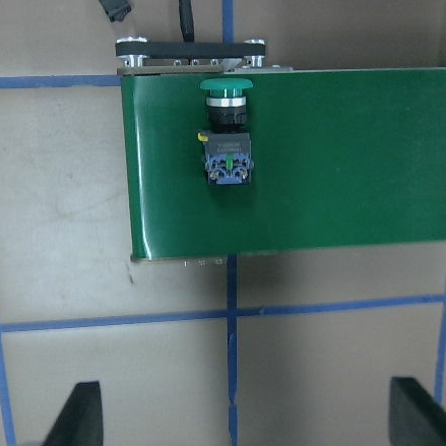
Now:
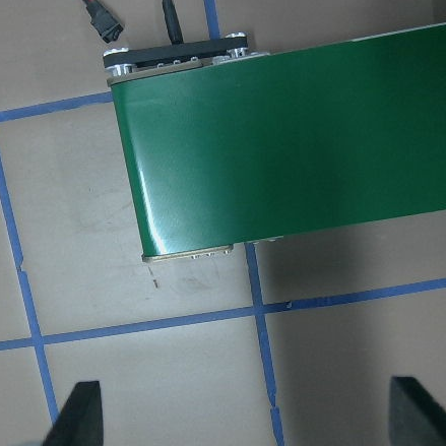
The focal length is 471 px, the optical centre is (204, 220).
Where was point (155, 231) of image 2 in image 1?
[149, 234]
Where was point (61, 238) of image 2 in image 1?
[33, 224]
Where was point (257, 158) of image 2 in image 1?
[263, 174]
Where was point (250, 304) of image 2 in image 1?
[224, 306]
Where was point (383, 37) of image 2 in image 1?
[400, 71]
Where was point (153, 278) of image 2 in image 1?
[129, 274]
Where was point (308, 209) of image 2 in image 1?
[304, 230]
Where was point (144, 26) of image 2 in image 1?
[154, 11]
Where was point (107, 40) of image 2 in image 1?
[112, 19]
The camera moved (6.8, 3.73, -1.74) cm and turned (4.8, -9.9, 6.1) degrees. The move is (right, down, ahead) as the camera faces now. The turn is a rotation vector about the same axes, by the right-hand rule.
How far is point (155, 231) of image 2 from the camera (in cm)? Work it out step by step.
Same point in image 1: (149, 234)
Lens distortion: small
With the camera's turn undone = (149, 234) rotated by (-4.8, 9.9, -6.1) degrees = (234, 275)
Disparity in x = 234 - 155 = 79 px
Pixels from centre = 234 - 204 = 30 px
Depth = (focal length * move right - pixels from centre * move ahead) / disparity = (471 * 6.8 - 30 * (-1.74)) / 79 = (3202.8 - (-52.2)) / 79 = 3255 / 79 = 41.2 cm
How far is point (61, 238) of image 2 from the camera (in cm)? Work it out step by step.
Same point in image 1: (33, 224)
Lens distortion: small
With the camera's turn undone = (33, 224) rotated by (-4.8, 9.9, -6.1) degrees = (123, 276)
Disparity in x = 123 - 61 = 62 px
Pixels from centre = 123 - 204 = -81 px
Depth = (focal length * move right - pixels from centre * move ahead) / disparity = (471 * 6.8 - (-81) * (-1.74)) / 62 = (3202.8 - 140.94) / 62 = 3061.86 / 62 = 49.4 cm
